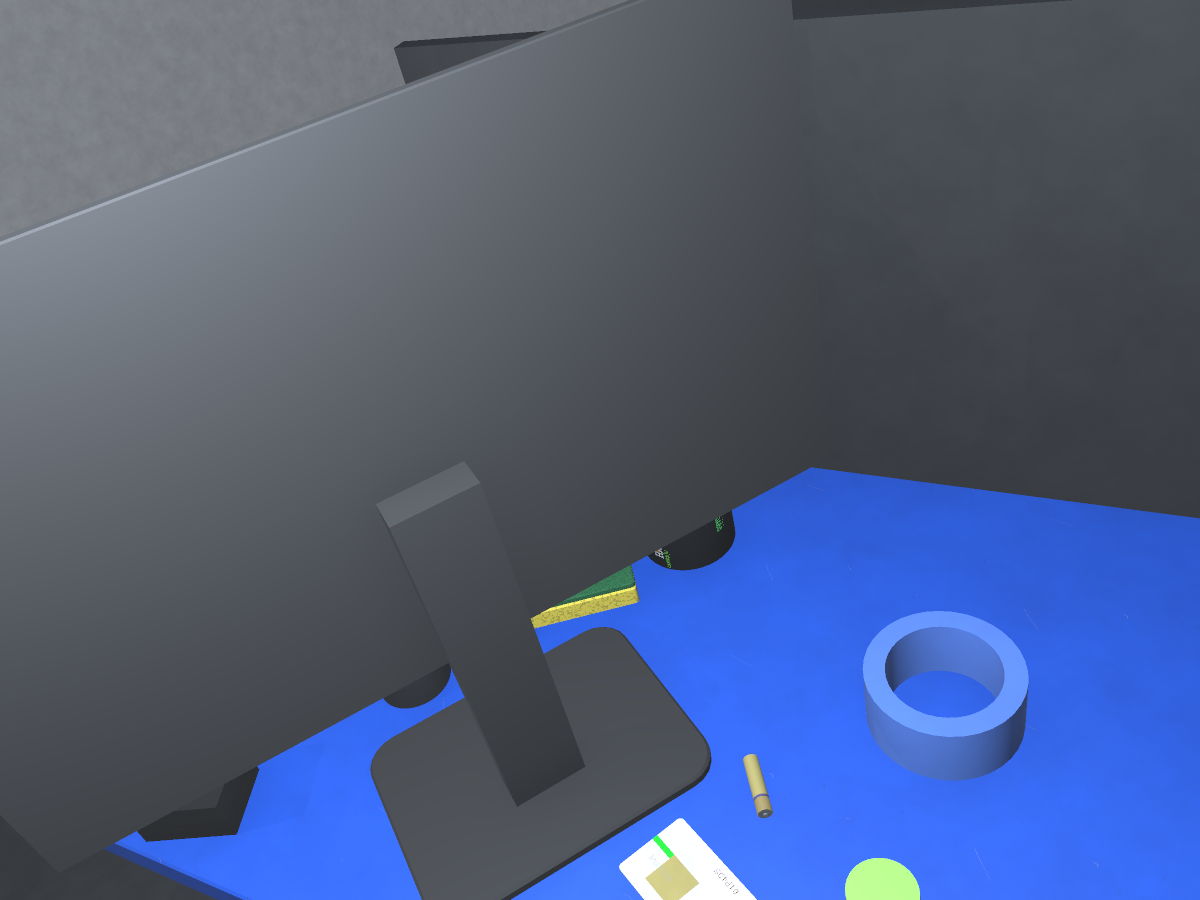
distance camera the battery @ [757, 786]
[A] 0.69m
[B] 1.19m
[C] 0.41m
[D] 2.03m
Answer: A
How far is the monitor @ [369, 384] from where the picture was taken?
[A] 0.14m
[B] 0.22m
[C] 0.54m
[D] 0.34m
Answer: C
Give me the depth of pixel [877, 454].
[A] 0.58m
[B] 1.20m
Answer: B
Pixel [811, 609] vs pixel [511, 771]: is the first one nearer the camera?
[A] Yes
[B] No
Answer: B
What's the 3D distance pixel [811, 609] to the battery @ [757, 786]?
[A] 0.17m
[B] 0.56m
[C] 0.09m
[D] 0.31m
Answer: A
Of pixel [427, 435] and pixel [1061, 98], is the latter farther from the camera?
[A] No
[B] Yes
Answer: B
